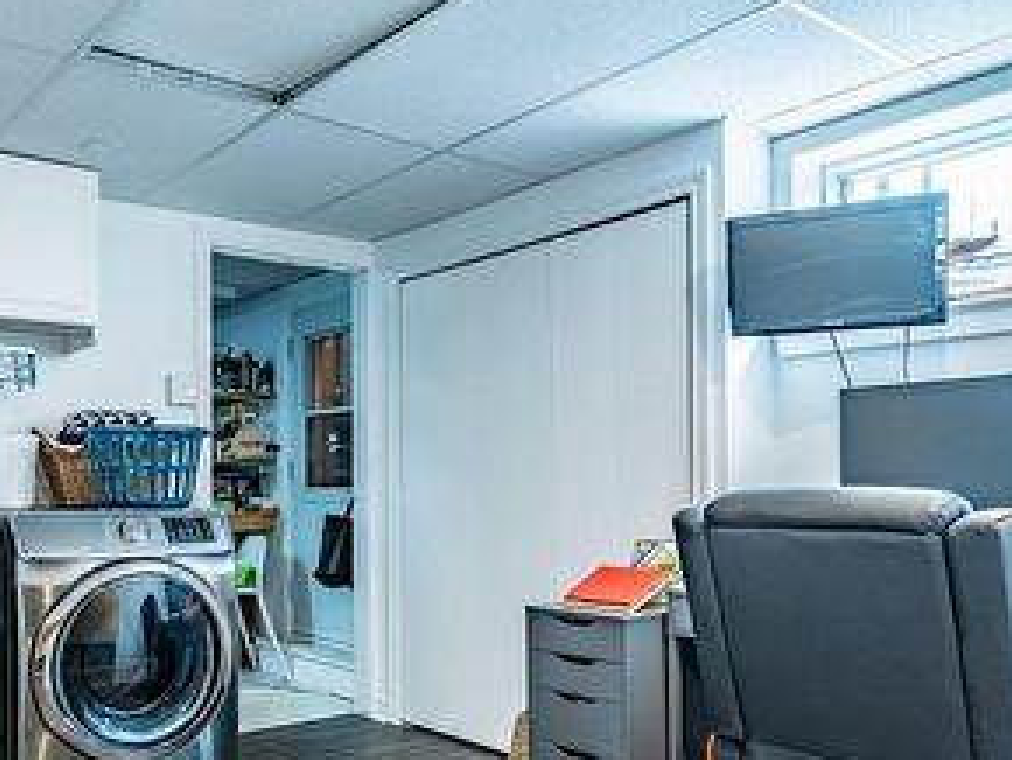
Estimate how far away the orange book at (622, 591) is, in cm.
272.5
